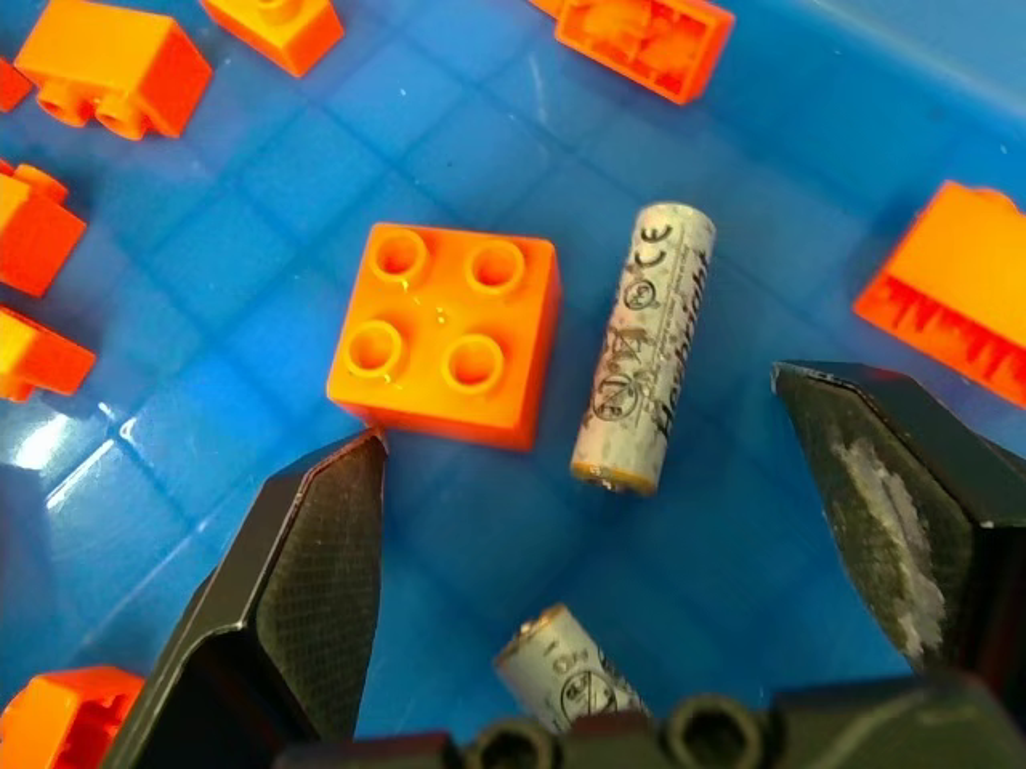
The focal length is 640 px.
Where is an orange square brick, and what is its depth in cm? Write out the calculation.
Pixel: (446, 332)
Edges: (427, 433), (464, 231)
Span in pixels = √((464 − 427)² + (433 − 231)²) = 205 px
Actual span ≈ 3.4 cm
Depth = focal length × actual span ÷ span in pixels = 640 × 3.4 ÷ 205 = 10.6 cm
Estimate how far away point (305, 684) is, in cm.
6.7
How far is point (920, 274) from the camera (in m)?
0.10
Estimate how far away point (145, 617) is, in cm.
11.3
